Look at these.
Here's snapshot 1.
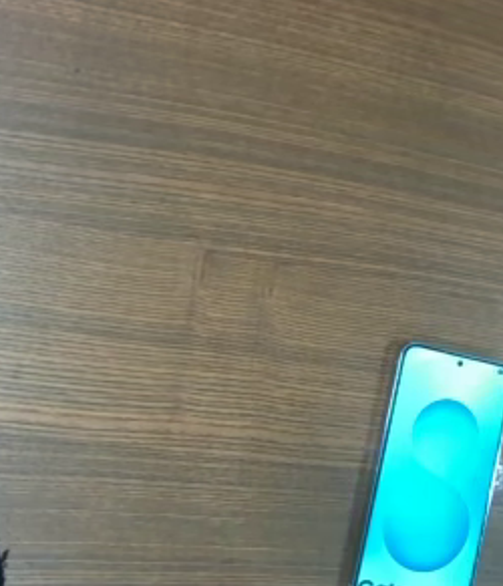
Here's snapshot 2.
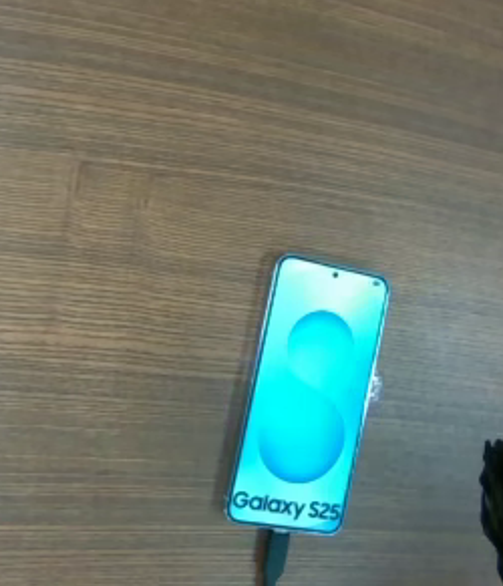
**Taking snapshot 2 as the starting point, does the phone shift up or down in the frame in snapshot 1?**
down

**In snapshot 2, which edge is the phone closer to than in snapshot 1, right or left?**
left

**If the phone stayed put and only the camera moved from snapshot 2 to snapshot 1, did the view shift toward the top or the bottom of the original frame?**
the top

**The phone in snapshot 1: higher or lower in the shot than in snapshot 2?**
lower

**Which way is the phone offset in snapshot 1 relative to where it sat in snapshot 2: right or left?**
right

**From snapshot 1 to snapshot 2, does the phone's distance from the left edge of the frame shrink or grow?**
shrink

